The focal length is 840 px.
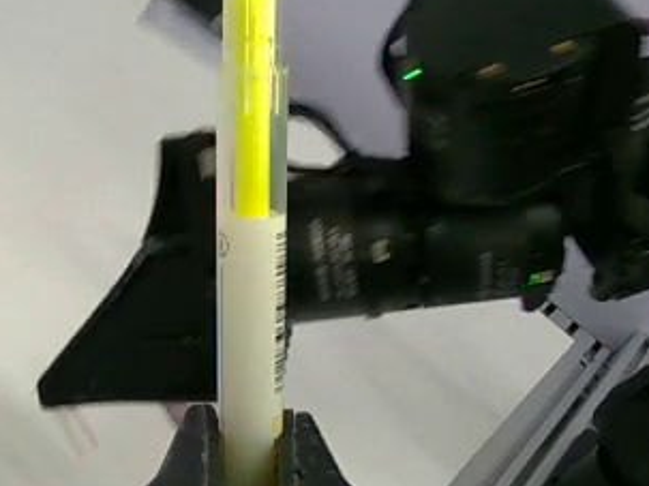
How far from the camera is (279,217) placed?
0.387ft

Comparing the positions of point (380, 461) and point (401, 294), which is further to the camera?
point (380, 461)

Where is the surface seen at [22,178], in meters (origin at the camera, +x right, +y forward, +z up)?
(-0.237, 0.647, 0.050)

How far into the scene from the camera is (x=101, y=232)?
2.107 feet

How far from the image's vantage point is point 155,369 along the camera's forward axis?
12.70 inches

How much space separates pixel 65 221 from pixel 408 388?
0.297 m

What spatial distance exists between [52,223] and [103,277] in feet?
0.204

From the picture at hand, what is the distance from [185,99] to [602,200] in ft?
1.974

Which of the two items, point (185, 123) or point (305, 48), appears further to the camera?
point (305, 48)

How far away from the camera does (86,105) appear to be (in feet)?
2.493

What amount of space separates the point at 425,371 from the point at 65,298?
0.295 meters

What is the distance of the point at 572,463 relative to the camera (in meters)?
0.626

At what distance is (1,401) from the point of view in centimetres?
48.7

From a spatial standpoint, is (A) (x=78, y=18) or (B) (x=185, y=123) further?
(A) (x=78, y=18)

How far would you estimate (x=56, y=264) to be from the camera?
594 mm

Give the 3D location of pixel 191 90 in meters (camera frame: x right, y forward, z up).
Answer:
(-0.136, 0.859, 0.153)

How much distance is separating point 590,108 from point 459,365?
0.466m

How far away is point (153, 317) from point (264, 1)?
22.2 centimetres

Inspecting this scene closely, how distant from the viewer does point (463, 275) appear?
0.304 m

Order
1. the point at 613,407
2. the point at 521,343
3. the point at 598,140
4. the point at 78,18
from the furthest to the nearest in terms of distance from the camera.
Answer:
the point at 78,18, the point at 521,343, the point at 613,407, the point at 598,140

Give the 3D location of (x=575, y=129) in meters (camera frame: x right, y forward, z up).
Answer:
(0.078, 0.270, 0.035)

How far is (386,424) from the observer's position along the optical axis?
2.026ft

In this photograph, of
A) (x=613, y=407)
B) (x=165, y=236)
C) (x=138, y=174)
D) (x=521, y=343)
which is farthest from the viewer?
(x=521, y=343)
